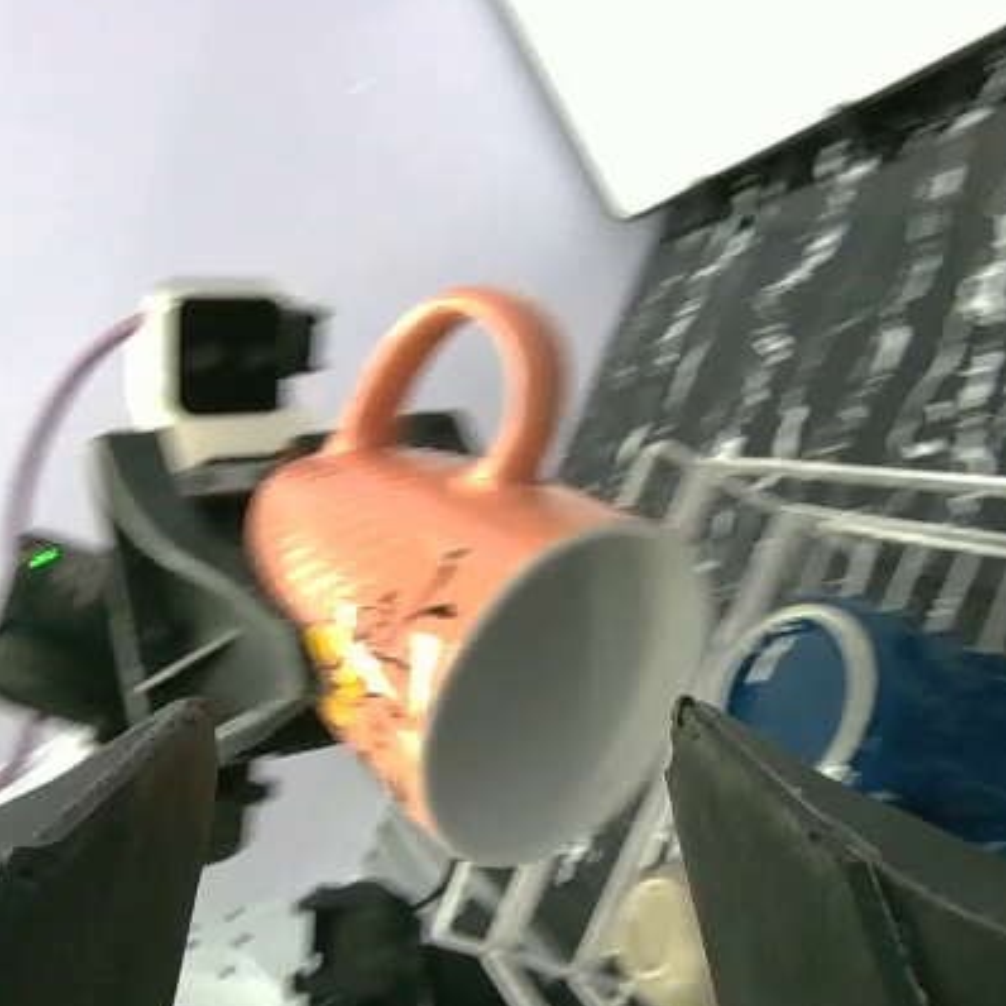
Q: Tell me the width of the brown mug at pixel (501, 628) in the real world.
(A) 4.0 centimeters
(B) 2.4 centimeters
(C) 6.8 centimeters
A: C
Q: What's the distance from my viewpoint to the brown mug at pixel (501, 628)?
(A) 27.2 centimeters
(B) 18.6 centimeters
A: B
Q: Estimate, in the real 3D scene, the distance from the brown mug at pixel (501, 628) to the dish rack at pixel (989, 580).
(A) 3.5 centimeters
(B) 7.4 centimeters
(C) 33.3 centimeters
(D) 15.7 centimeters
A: C
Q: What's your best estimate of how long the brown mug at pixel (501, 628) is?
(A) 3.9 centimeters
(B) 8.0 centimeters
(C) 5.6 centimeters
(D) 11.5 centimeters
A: D
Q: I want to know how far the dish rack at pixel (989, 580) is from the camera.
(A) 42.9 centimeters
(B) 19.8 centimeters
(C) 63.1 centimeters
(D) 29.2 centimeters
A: A
